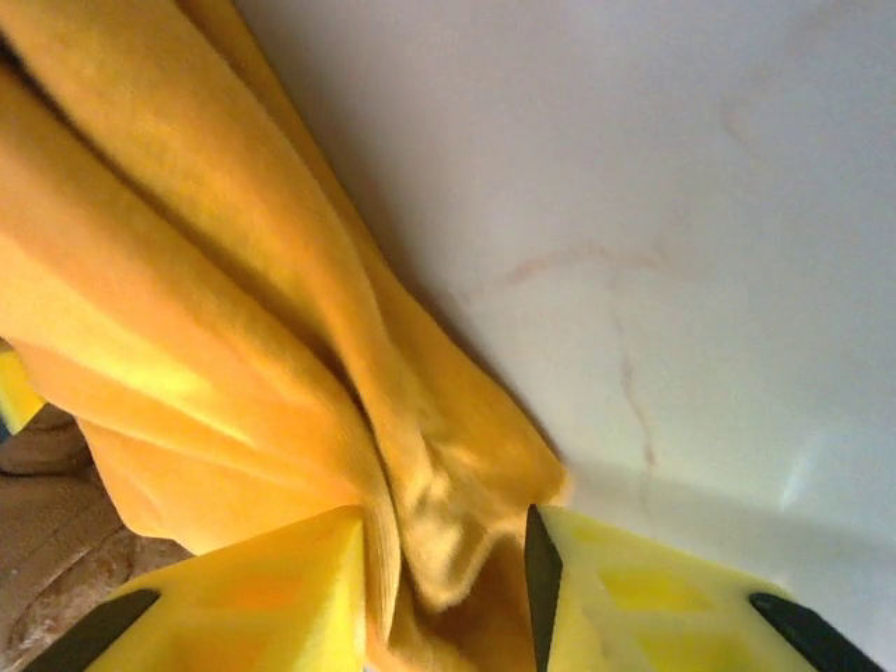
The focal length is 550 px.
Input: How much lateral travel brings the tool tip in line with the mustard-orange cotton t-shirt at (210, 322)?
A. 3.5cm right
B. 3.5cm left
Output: B
